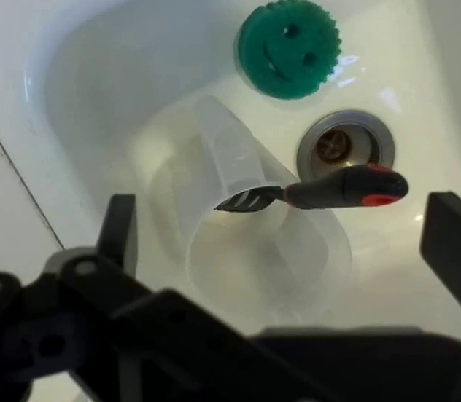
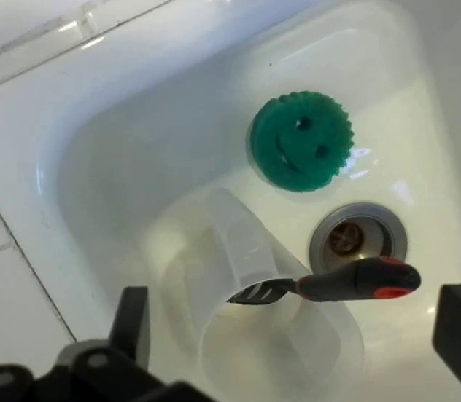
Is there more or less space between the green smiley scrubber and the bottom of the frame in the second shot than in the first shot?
less
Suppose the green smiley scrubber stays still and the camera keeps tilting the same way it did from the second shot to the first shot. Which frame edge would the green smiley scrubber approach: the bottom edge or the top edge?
the top edge
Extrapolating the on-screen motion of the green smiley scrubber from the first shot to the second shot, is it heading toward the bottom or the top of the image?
the bottom
